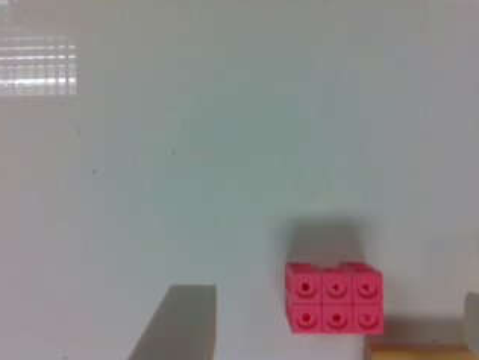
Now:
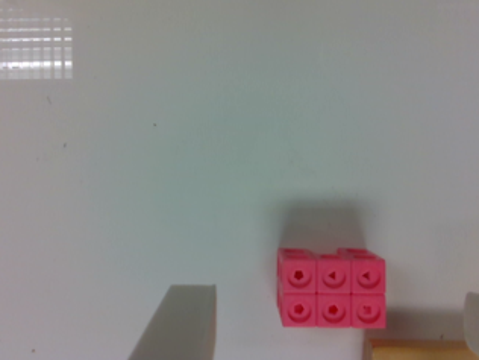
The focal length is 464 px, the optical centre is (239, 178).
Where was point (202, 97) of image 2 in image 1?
[216, 128]
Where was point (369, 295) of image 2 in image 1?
[368, 304]
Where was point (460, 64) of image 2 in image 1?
[446, 96]
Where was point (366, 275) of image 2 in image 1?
[365, 286]
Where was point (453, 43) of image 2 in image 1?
[440, 77]
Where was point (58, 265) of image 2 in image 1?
[88, 280]
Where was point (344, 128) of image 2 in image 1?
[344, 154]
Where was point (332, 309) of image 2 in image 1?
[336, 317]
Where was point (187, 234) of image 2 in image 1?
[203, 251]
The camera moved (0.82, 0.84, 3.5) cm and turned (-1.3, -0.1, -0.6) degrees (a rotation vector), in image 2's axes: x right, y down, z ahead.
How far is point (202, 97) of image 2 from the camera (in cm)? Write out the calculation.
Match in image 1: (216, 128)
Lens distortion: small
Without the rotation = (216, 128) rotated by (1.3, 0.1, 0.6) degrees = (217, 117)
Shift in y = 117 - 97 = 20 px
Pixels from centre = 117 - 178 = -61 px
Depth = (focal length · move down - pixels from centre · move ahead) / shift = (464 · 0.84 - (-61) · 3.5) / 20 = (389.76 - (-213.5)) / 20 = 603.26 / 20 = 30.2 cm
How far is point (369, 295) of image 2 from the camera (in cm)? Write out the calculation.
Match in image 1: (368, 304)
Lens distortion: small
Without the rotation = (368, 304) rotated by (1.3, 0.1, 0.6) degrees = (367, 294)
Shift in x = 367 - 369 = -2 px, too small to triangulate
Estimated depth ≈ 26.9 cm
